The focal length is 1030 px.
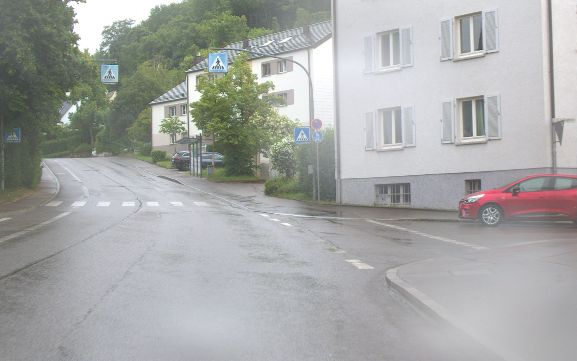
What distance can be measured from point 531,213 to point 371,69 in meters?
11.8

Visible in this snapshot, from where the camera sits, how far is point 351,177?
126 ft

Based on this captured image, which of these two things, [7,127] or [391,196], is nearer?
[391,196]

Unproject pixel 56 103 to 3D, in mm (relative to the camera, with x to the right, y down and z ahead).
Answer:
(-9485, -2985, 42547)

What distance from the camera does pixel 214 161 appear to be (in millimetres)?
79471

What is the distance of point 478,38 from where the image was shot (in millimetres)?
36071

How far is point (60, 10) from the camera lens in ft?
140

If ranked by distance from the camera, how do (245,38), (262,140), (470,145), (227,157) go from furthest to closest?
(227,157) > (262,140) > (245,38) > (470,145)

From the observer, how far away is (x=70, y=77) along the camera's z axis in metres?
43.7

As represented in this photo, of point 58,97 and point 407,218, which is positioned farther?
point 58,97

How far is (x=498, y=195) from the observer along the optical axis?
2751 centimetres

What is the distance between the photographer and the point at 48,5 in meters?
40.7

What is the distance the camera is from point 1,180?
3895 cm

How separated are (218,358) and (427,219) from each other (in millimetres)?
22461

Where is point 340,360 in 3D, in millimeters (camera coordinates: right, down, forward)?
(426, 1425, 8060)

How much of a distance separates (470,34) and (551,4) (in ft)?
11.7

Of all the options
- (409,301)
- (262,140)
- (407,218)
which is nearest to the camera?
(409,301)

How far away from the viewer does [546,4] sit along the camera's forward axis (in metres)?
31.5

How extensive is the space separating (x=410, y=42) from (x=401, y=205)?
5.66 meters

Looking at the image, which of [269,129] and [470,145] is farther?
[269,129]

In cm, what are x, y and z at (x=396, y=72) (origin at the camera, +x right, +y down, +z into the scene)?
(389, -367, 3659)

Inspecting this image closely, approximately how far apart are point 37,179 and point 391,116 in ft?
72.7

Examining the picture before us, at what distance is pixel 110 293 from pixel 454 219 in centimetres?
1903
